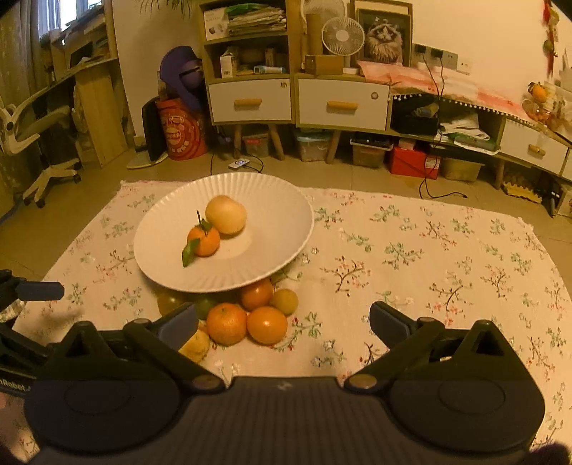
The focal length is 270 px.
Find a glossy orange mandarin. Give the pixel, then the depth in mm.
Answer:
(203,241), 288 mm

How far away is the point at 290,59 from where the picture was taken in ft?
2.859

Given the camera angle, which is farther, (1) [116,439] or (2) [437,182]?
(2) [437,182]

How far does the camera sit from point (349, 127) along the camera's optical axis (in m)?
1.011

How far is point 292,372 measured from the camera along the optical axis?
0.204 m

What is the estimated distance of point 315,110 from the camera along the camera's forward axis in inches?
39.09

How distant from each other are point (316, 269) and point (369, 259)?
0.064 meters

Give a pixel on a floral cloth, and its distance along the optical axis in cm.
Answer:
[412, 257], 29.1 cm

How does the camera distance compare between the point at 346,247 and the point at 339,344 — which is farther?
the point at 346,247

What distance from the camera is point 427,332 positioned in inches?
2.98

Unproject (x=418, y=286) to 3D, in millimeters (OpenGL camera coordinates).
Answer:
(146, -47, -258)

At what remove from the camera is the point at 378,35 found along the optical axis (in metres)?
0.884

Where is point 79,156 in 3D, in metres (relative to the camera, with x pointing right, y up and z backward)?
(-1.477, 0.624, -1.422)

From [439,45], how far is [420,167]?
65.3 cm

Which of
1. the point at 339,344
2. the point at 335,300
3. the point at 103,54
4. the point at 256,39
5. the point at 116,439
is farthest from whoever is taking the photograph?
the point at 103,54

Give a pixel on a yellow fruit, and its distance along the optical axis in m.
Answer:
[198,345], 0.203 m

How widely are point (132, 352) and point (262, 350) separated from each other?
6.49 inches

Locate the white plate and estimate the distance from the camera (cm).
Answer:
(286, 228), 30.6 cm

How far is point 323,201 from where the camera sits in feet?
1.252

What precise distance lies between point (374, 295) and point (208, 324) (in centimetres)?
16.5
